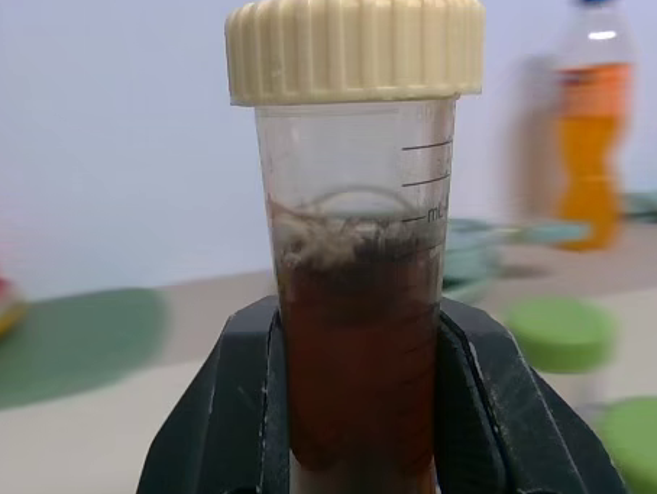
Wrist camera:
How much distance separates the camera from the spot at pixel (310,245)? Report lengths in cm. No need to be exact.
7cm

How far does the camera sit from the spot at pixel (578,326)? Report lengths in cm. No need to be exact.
18cm

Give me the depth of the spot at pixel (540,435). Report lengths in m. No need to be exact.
0.06m

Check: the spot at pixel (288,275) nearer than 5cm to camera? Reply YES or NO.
NO

